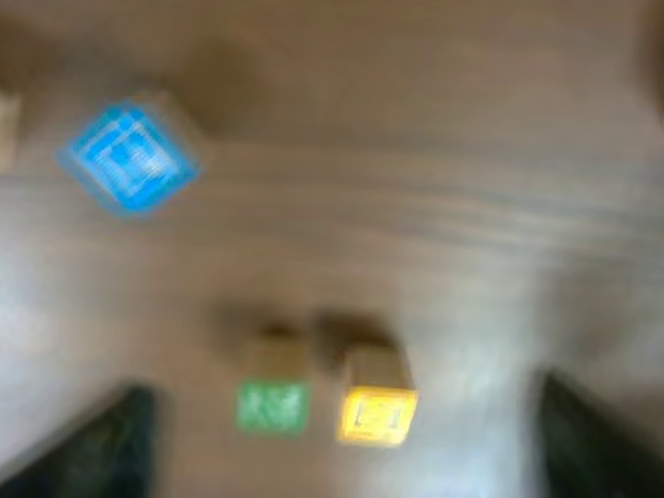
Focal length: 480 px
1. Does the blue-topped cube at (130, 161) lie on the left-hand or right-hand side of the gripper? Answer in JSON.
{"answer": "left"}
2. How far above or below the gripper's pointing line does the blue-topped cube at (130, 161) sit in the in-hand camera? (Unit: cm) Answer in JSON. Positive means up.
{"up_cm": 2.5}
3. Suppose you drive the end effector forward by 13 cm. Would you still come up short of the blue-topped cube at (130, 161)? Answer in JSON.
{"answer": false}
